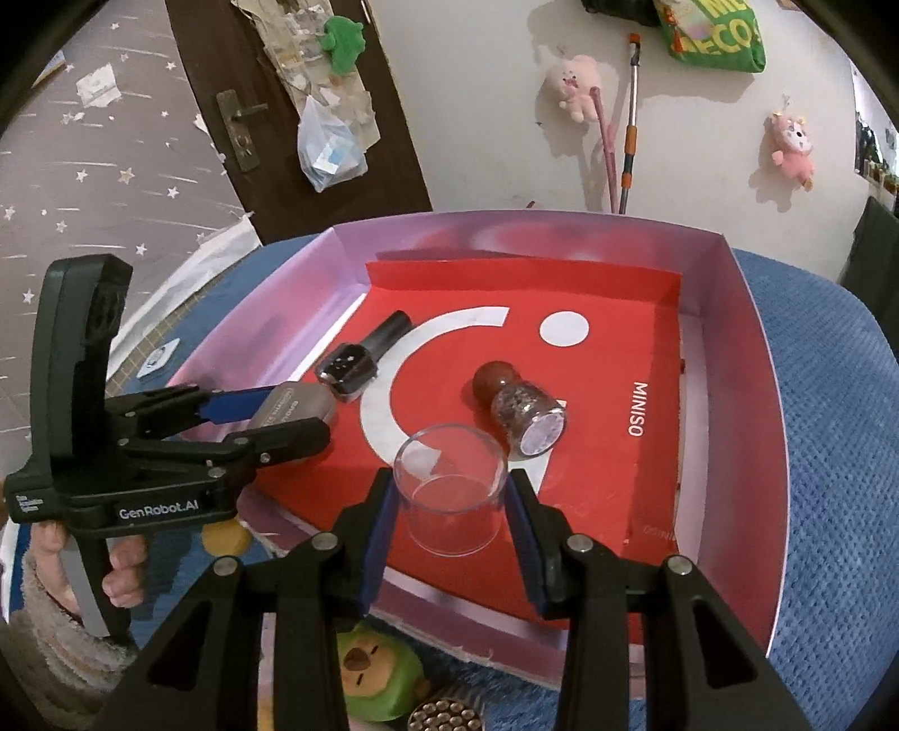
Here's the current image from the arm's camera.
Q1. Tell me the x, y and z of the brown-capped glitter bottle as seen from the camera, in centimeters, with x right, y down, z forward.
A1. (3.5, 1.1, 15.2)

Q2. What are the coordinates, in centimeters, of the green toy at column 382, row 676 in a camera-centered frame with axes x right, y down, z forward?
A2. (-2.4, 10.0, 8.9)

